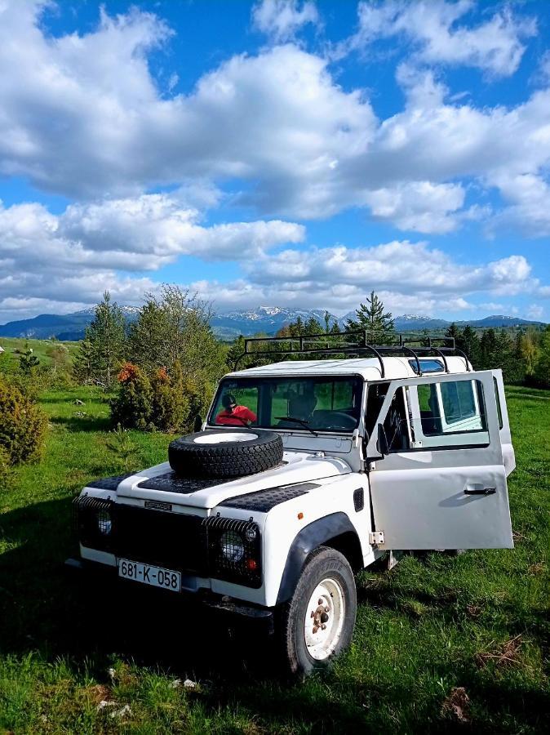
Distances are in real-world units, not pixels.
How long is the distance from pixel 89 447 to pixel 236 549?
8610 millimetres

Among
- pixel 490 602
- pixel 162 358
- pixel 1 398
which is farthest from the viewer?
pixel 162 358

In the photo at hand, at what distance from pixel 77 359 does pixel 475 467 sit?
4344 centimetres

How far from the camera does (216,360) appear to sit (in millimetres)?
22078

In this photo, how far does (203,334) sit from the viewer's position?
22016 millimetres

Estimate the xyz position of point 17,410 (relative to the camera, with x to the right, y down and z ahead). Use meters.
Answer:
(-4.69, 0.78, 8.95)

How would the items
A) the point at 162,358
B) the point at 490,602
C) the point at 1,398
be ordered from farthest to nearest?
the point at 162,358 > the point at 1,398 > the point at 490,602

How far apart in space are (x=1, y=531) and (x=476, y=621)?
533cm

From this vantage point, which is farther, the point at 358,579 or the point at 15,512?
the point at 15,512

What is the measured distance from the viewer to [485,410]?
13.4ft

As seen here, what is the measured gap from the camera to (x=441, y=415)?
5559mm

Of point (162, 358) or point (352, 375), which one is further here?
point (162, 358)

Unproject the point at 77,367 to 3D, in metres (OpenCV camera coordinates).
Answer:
(-15.71, 0.03, 39.19)

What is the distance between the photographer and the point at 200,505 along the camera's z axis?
317 cm

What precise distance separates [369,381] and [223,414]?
63.2 inches

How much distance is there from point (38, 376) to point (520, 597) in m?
19.5

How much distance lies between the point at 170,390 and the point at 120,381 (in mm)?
2356

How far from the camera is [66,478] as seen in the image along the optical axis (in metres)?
8.24

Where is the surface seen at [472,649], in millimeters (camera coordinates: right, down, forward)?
(1382, 1970, 3434)

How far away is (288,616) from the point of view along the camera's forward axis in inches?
116

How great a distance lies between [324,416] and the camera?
4586 mm

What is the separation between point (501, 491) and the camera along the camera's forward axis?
3.73 metres
